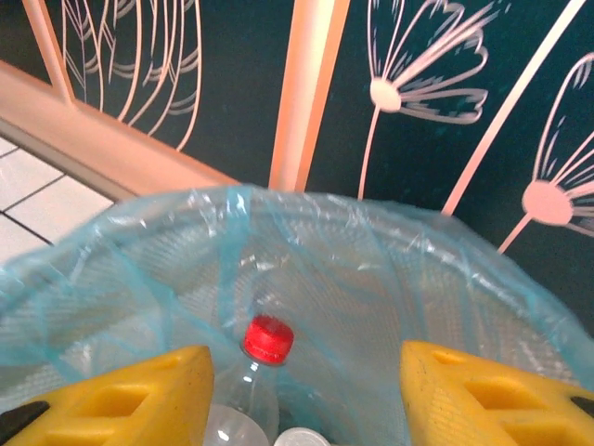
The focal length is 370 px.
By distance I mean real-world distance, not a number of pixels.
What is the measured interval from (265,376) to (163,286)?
10.7 centimetres

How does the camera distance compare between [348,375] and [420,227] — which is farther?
[348,375]

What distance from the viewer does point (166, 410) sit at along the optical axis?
64mm

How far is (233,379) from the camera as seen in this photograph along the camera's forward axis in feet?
0.775

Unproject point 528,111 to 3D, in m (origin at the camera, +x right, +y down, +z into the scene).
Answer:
(0.157, -0.078, 0.245)

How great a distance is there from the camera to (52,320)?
0.135m

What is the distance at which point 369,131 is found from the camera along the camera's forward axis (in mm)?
312

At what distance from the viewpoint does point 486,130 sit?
266 mm

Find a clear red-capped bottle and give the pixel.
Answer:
(264, 358)

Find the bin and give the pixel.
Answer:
(390, 279)

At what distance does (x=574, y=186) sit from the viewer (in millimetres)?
261

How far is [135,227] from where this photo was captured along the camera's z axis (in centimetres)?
15.1

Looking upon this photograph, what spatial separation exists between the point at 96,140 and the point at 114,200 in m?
0.090

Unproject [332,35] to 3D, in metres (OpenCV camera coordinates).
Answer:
(0.027, -0.145, 0.278)

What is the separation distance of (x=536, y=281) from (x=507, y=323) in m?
0.204

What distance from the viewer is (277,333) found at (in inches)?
8.73

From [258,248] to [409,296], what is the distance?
3.17 inches

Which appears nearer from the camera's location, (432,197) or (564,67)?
(564,67)

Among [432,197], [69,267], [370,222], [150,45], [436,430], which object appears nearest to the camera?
[436,430]
